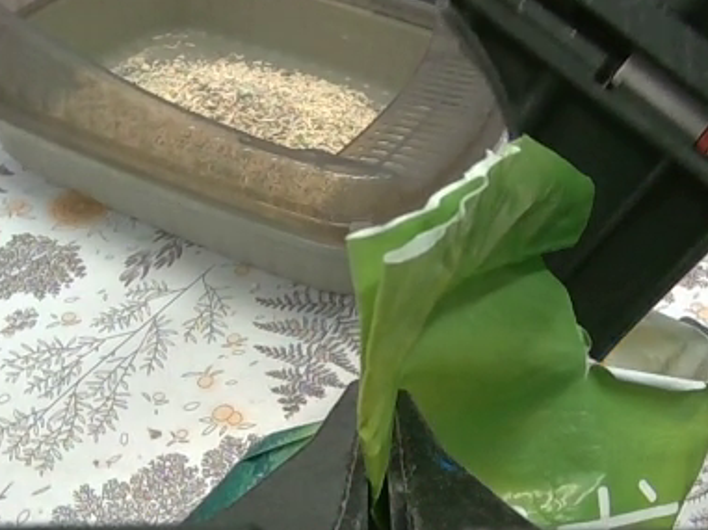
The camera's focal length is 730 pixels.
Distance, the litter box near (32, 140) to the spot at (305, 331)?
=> 207 mm
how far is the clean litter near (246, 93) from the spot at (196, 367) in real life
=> 233 mm
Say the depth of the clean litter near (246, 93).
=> 560 mm
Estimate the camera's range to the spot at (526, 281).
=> 188 mm
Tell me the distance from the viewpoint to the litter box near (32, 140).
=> 463 mm
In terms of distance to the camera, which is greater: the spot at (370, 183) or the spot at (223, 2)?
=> the spot at (223, 2)
